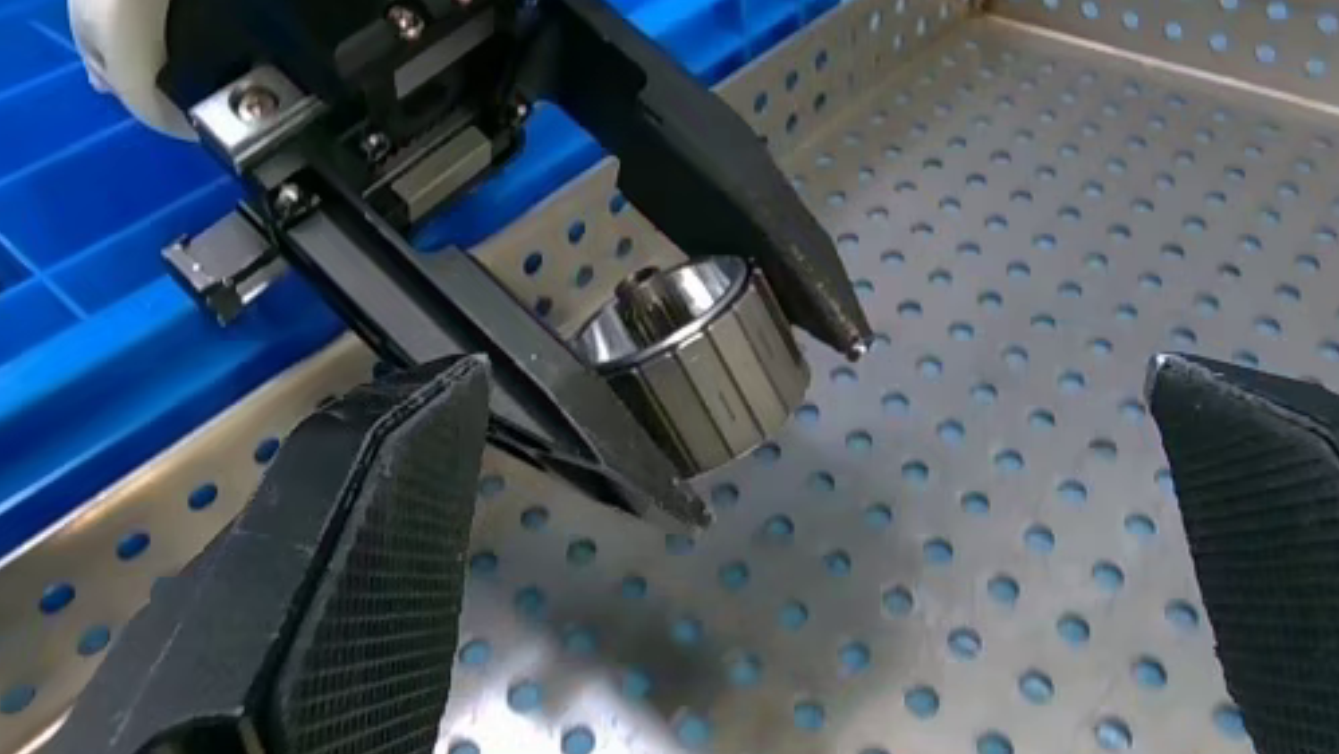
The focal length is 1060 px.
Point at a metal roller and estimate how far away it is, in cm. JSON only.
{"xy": [693, 344], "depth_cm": 15.4}
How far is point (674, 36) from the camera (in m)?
0.286
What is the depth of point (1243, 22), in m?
0.323
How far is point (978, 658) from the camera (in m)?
0.192
